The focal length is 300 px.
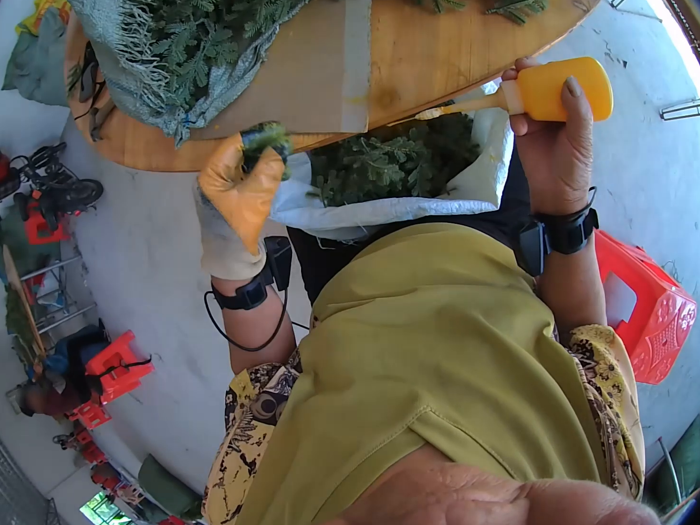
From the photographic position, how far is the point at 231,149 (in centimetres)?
23.4

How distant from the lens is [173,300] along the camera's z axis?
165.0 cm

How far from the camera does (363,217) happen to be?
1.479 ft

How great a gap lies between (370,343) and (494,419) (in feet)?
0.43

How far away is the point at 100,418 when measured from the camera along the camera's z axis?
3.14m

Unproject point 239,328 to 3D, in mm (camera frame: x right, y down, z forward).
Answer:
(-134, 82, 335)

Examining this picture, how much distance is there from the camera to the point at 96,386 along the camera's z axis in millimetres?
1568

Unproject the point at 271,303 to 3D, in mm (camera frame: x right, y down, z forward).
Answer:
(-97, 52, 355)

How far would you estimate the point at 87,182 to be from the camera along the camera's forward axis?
1.52 meters

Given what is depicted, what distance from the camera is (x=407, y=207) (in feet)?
1.41

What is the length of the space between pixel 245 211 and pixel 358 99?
160 millimetres

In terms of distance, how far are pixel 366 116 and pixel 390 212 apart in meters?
0.19

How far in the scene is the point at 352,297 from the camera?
0.33 m

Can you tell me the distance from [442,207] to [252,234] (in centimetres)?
28.0

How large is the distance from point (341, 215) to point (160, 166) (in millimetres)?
302

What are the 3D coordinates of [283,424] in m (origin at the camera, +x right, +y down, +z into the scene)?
(-0.054, 0.143, 0.226)

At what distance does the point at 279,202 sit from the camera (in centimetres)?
46.8

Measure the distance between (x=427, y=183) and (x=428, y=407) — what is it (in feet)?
1.29
